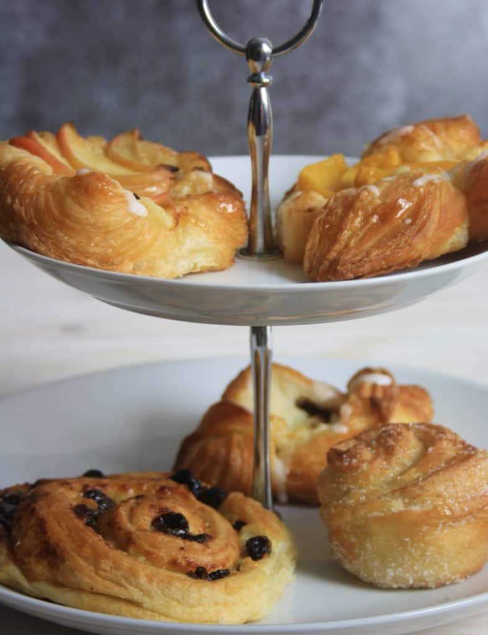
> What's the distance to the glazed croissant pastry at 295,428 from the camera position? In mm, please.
606 millimetres
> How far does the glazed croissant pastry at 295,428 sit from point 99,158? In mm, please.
138 millimetres
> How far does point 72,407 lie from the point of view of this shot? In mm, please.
654 millimetres
